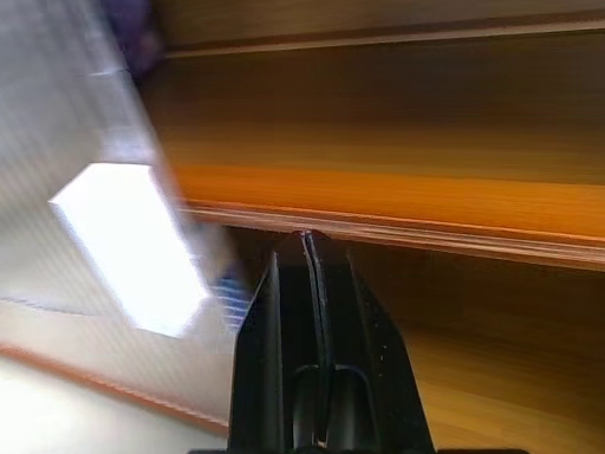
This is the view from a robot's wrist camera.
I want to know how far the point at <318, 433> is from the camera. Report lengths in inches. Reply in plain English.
In this image, the depth of the point at <318, 433> is roughly 2.9 inches.
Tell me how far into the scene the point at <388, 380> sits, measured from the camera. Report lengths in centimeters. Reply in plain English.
The depth of the point at <388, 380> is 7.1 centimeters.
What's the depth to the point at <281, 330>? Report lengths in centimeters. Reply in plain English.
From where the picture was taken, the point at <281, 330> is about 7.7 centimeters away.
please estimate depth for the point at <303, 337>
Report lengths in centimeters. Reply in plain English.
Looking through the camera, the point at <303, 337> is about 7.5 centimeters away.
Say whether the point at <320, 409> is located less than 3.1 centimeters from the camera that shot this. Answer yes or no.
no
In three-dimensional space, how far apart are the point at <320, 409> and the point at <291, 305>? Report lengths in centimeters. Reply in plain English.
Measured point to point, the point at <320, 409> and the point at <291, 305> are 1.7 centimeters apart.
